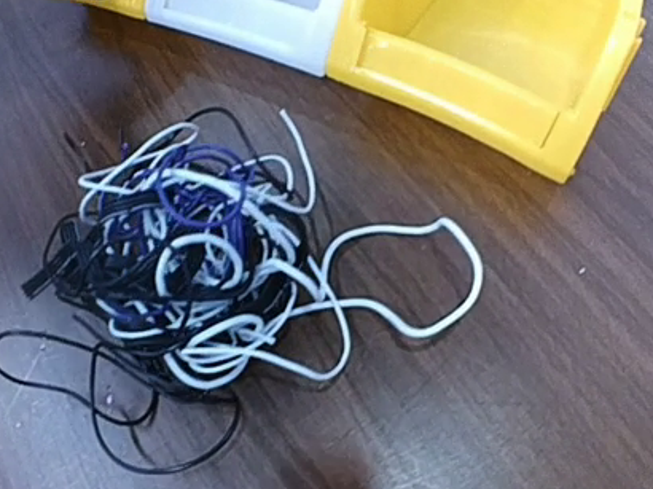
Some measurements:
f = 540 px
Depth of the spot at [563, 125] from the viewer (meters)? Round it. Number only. 0.20
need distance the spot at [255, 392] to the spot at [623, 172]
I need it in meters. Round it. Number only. 0.20
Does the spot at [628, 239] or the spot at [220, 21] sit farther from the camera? spot at [220, 21]
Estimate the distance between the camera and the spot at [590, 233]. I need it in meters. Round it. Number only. 0.23
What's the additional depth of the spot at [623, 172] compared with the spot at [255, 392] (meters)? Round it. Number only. 0.03
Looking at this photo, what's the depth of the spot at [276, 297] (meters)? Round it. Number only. 0.21
